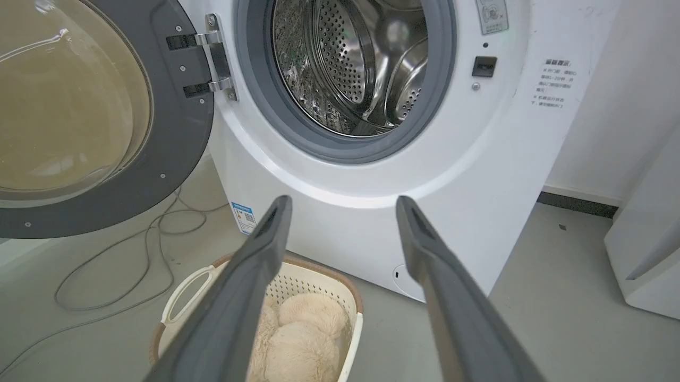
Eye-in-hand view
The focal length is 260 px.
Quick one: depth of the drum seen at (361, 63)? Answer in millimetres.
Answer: Maybe 715 mm.
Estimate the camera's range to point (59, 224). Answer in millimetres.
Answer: 409 mm or so.
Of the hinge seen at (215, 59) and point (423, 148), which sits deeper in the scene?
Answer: The hinge seen at (215, 59), by depth.
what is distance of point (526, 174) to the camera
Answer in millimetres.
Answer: It's roughly 313 mm from the lens.
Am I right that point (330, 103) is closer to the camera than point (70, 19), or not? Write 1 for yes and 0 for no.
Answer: 0
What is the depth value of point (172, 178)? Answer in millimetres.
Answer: The camera is 477 mm from point (172, 178).
